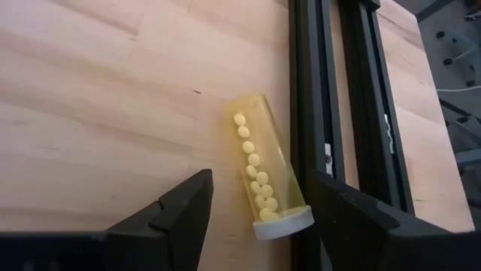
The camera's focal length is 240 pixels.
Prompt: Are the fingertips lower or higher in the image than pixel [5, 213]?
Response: Higher

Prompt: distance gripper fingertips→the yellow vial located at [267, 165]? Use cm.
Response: Approximately 0.6 cm

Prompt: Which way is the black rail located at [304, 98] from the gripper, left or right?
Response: Right

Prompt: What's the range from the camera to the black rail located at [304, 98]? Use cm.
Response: Approximately 13.4 cm

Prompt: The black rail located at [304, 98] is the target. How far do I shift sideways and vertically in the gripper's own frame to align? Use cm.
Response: 2.6 cm right, 2.8 cm up

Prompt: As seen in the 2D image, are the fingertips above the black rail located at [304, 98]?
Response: No

